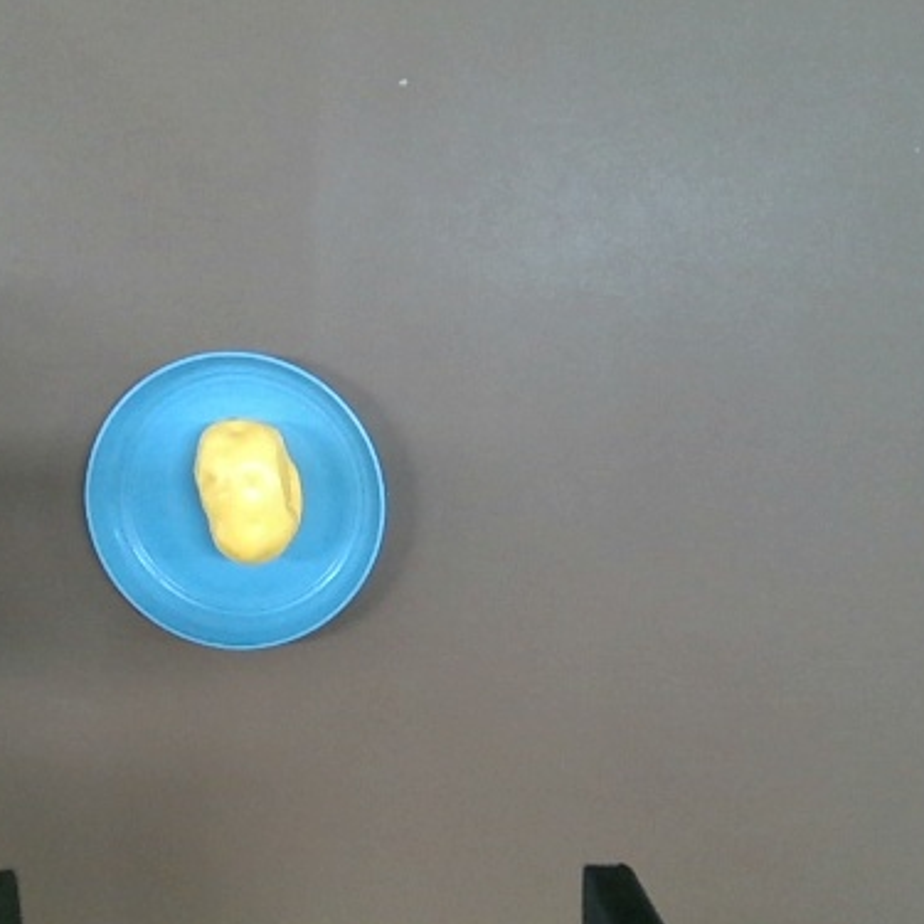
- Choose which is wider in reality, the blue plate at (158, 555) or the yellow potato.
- the blue plate
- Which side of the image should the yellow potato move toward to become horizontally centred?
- right
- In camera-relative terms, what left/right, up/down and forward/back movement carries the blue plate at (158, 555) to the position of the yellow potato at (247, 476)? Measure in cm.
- right by 6.8 centimetres, then up by 5.0 centimetres, then back by 6.1 centimetres
